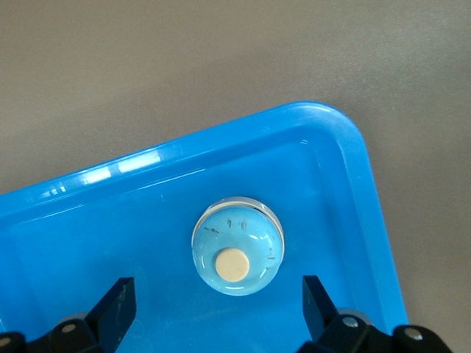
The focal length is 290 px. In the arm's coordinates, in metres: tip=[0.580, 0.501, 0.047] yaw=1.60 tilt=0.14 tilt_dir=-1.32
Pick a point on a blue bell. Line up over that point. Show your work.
Blue bell: at (238, 245)
Going straight down, the gripper lands at: (219, 278)
Gap right in the picture ≈ 0.012 m
Gap up in the picture ≈ 0.019 m
Picture right, in the arm's axes = (cos(yaw), sin(yaw)) = (cos(1.60), sin(1.60)) = (-0.029, 1.000)
Picture up, in the arm's axes = (-sin(yaw), cos(yaw)) = (-1.000, -0.029)
Move = gap right * picture right + gap up * picture up = 0.012 * (-0.029, 1.000) + 0.019 * (-1.000, -0.029) = (-0.019, 0.011) m
Goal = tip + move = (0.580, 0.501) + (-0.019, 0.011) = (0.561, 0.512) m
Length of the move = sqrt((-0.019)^2 + 0.011^2) = 0.022 m
Lined up before moving (within 0.02 m)? 0.022 >= 0.02, so no
